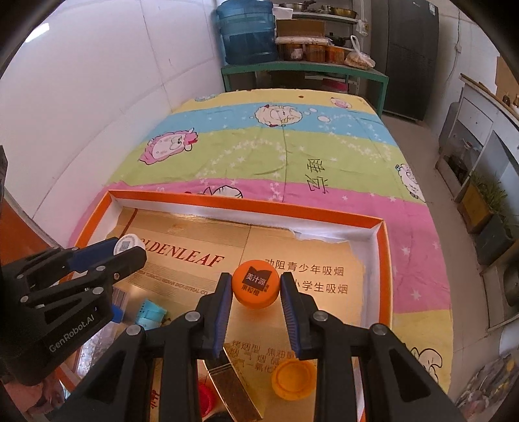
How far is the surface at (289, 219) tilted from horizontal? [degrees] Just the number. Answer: 83
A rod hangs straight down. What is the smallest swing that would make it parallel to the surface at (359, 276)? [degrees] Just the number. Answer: 85
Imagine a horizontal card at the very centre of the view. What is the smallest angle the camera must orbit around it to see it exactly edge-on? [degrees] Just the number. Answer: 50
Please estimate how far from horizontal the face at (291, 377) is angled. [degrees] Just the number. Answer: 1
